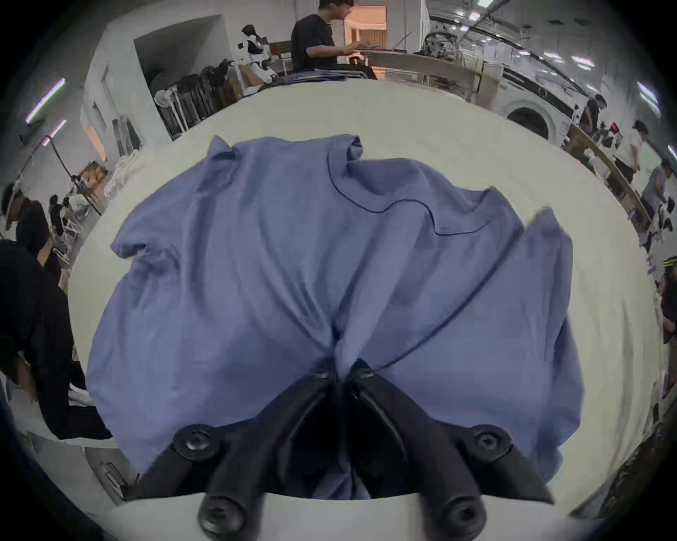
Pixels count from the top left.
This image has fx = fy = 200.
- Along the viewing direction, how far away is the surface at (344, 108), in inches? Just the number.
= 12.0
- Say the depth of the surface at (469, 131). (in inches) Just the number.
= 10.9
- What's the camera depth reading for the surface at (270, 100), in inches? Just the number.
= 15.1
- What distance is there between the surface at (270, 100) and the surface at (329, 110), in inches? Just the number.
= 9.4
